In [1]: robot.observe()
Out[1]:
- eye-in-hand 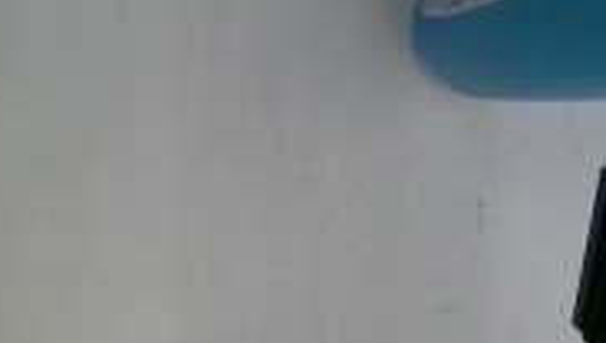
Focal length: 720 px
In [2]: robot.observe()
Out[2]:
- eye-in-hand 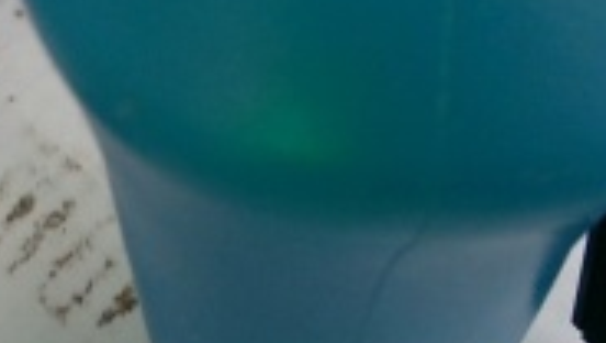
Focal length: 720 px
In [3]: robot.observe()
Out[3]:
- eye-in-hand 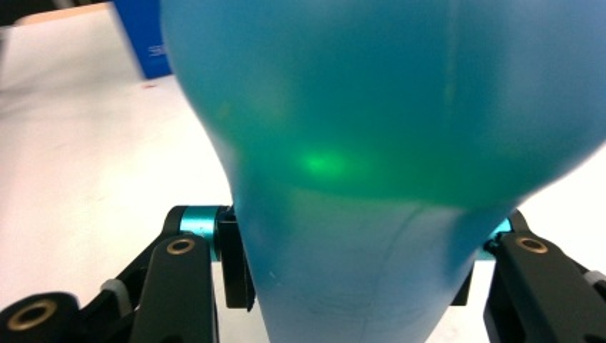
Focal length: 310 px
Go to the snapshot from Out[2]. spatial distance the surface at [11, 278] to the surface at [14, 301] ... 0.007 metres
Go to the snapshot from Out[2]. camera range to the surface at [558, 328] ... 0.203 metres
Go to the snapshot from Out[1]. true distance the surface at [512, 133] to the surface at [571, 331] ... 0.085 metres
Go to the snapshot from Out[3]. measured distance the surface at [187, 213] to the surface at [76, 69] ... 0.379 metres
